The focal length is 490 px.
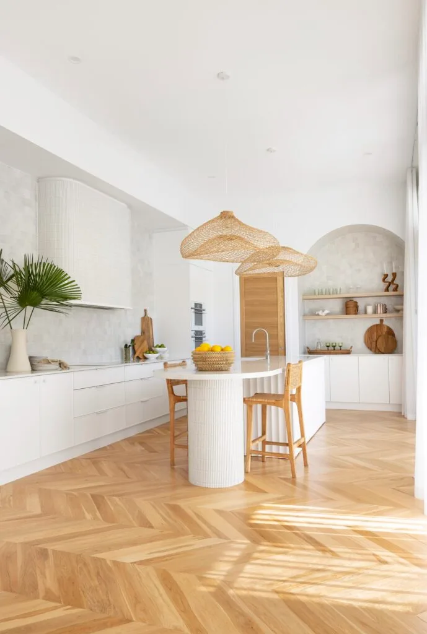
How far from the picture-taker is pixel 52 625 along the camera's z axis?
6.29ft

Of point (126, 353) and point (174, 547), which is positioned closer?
point (174, 547)

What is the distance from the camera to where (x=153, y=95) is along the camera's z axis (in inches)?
175

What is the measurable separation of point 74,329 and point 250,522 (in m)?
3.43

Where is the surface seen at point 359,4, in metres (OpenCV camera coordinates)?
(0.99, -2.13, 3.33)

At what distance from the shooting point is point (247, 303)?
7902 millimetres

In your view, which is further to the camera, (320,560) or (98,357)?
(98,357)

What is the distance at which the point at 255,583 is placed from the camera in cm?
217

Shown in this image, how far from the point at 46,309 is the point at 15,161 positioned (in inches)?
55.3

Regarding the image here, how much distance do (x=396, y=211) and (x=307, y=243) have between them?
4.41 ft

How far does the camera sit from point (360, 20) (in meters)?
3.49

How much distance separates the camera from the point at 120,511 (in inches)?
123

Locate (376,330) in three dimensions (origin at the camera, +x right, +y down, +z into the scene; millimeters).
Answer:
(2505, 214, 7520)

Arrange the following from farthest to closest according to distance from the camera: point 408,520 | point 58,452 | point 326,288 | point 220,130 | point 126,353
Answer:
point 326,288
point 126,353
point 220,130
point 58,452
point 408,520

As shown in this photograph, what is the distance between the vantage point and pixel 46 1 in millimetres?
3230

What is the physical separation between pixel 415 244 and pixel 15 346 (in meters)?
4.78

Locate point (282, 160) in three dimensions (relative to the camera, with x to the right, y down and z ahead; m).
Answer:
(0.87, -1.97, 6.15)

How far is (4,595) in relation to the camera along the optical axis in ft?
7.07

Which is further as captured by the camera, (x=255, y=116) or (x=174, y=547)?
(x=255, y=116)

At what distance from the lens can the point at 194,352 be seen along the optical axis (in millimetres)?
3682

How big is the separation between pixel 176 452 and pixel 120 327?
235 cm

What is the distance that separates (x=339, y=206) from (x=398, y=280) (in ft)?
4.73

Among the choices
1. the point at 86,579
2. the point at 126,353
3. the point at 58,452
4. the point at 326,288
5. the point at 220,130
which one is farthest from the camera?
the point at 326,288
